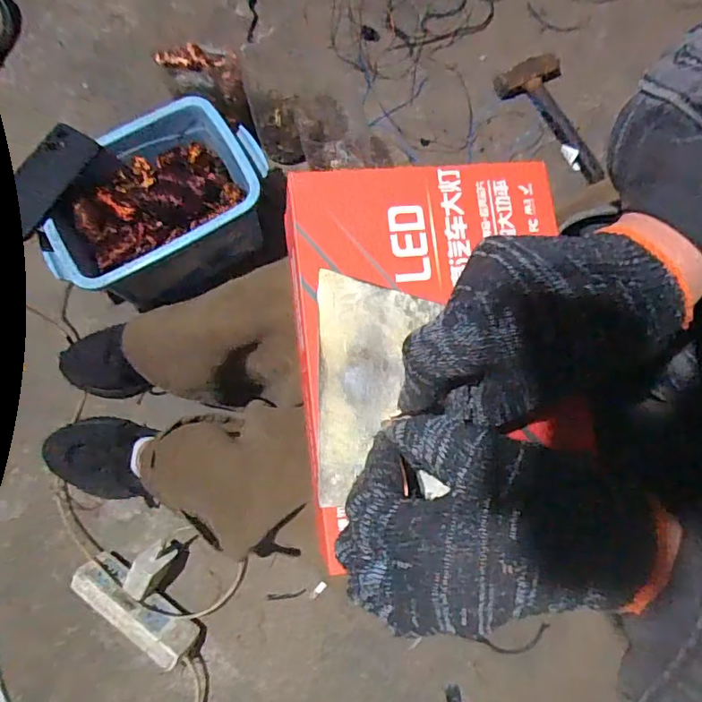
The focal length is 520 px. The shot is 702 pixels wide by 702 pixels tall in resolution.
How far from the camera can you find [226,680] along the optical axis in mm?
654

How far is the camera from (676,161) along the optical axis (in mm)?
248

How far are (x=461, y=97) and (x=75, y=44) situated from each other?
2.088ft

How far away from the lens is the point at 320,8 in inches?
33.34

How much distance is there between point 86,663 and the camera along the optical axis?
0.661 metres

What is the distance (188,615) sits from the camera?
65.7cm

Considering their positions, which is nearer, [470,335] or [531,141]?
[470,335]

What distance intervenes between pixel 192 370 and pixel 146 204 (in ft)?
0.833

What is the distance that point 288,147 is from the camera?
0.770 metres

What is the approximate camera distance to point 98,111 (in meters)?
0.831

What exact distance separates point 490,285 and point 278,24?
32.05 inches

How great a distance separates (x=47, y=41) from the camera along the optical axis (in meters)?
0.854

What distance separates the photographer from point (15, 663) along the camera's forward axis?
661mm

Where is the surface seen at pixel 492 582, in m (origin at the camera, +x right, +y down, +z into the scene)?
(0.052, 0.086, 0.193)

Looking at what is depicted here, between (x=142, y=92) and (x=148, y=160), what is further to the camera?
(x=142, y=92)

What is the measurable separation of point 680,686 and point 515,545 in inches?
3.70

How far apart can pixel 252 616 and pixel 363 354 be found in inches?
21.46

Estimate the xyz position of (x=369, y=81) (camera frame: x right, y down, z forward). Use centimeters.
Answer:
(2.9, -42.8, 82.5)

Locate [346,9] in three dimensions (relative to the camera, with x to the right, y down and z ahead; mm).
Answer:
(-7, -558, 847)

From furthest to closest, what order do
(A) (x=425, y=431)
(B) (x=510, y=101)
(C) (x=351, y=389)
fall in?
1. (B) (x=510, y=101)
2. (C) (x=351, y=389)
3. (A) (x=425, y=431)

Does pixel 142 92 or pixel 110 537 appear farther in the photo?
pixel 142 92

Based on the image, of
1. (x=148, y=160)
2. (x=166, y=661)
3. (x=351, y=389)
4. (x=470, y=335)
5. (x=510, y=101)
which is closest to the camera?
(x=470, y=335)

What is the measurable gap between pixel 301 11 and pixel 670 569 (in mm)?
927
